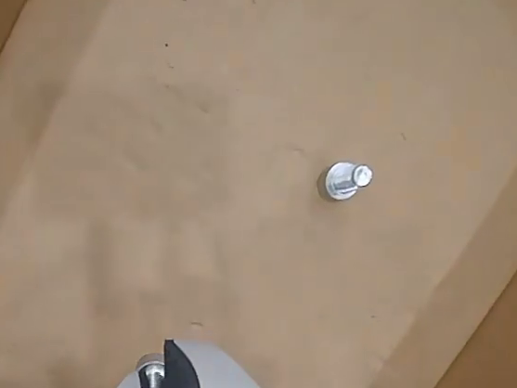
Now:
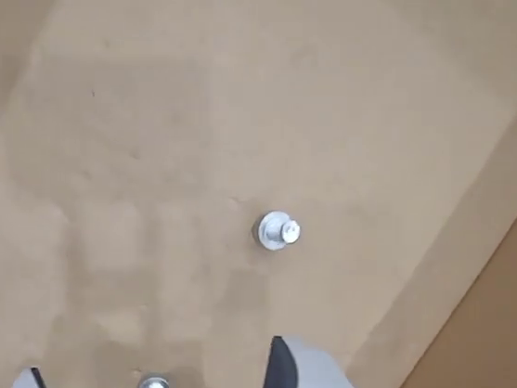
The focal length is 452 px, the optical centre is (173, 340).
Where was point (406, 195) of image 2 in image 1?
[466, 153]
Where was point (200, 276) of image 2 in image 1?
[260, 230]
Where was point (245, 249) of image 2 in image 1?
[309, 201]
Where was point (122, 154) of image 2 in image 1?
[188, 107]
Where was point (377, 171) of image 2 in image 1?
[438, 128]
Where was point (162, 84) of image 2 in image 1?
[229, 39]
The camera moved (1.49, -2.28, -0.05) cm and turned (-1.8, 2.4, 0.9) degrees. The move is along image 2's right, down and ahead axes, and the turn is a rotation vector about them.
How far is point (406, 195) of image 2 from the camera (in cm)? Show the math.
In image 1: (466, 153)
Lens distortion: too large to triangulate
Depth by eye ≈ 16.6 cm
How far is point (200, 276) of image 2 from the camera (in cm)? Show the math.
In image 1: (260, 230)
Lens distortion: small
With the camera's turn undone = (260, 230) rotated by (1.8, -2.4, -0.9) degrees = (239, 214)
Shift in y = 214 - 276 = -62 px
Pixels from centre = 214 - 340 = -126 px
Depth = (focal length × move down - pixels from centre × move ahead) / shift = (452 × (-2.28) - (-126) × (-0.05)) / (-62) = (-1030.56 - 6.3) / (-62) = -1036.86 / (-62) = 16.7 cm
